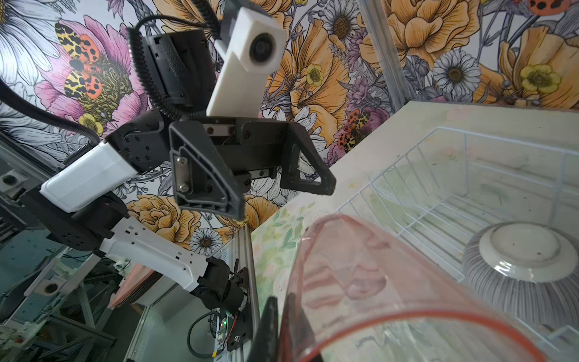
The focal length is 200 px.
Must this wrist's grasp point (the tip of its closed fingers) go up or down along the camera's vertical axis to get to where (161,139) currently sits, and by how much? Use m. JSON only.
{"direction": "up", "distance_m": 0.106}

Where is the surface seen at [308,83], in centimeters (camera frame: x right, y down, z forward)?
(8.2, -32.8, 65.6)

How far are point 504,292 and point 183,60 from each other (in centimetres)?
41.1

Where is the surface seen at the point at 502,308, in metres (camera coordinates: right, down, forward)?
(0.247, 0.123, 0.228)

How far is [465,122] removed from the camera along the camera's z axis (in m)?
0.477

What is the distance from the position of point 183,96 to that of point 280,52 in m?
0.121

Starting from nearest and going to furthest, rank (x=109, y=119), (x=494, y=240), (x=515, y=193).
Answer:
(x=494, y=240) < (x=515, y=193) < (x=109, y=119)

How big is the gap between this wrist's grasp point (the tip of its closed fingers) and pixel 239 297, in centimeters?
46.2

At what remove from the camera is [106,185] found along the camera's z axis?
0.931 ft

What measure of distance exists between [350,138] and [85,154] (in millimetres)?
729

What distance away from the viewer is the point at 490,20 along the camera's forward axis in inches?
15.74

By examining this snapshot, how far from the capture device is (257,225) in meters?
0.821

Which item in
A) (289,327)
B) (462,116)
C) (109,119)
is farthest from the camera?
(109,119)

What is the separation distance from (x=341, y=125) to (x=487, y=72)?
37.4 centimetres

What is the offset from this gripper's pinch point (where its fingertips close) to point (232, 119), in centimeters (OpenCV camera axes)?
(-4.7, -11.3, 9.5)

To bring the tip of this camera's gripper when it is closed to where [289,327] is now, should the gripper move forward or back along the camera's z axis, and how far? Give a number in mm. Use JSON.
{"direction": "back", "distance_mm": 19}

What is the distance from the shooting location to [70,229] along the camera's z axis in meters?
0.317

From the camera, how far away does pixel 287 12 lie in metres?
0.571

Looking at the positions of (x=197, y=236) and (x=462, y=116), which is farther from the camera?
(x=197, y=236)

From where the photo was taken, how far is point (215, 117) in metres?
0.181

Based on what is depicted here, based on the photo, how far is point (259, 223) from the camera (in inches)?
32.23

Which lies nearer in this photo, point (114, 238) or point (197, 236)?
point (114, 238)

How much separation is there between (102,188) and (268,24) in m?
0.306

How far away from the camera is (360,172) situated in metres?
0.594

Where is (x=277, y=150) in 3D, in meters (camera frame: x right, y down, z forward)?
(-0.007, -0.042, 0.222)

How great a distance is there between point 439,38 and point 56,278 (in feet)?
3.984

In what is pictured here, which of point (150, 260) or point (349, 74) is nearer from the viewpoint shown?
point (150, 260)
